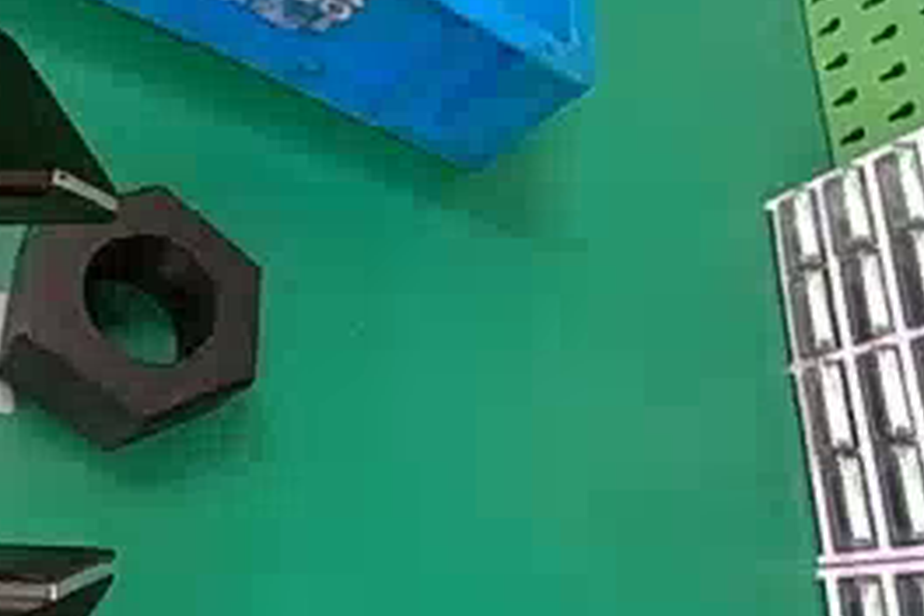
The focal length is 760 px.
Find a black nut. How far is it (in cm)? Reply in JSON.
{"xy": [159, 250], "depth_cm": 29.6}
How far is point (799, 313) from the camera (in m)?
0.644
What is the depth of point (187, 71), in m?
0.371
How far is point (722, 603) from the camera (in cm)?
51.2
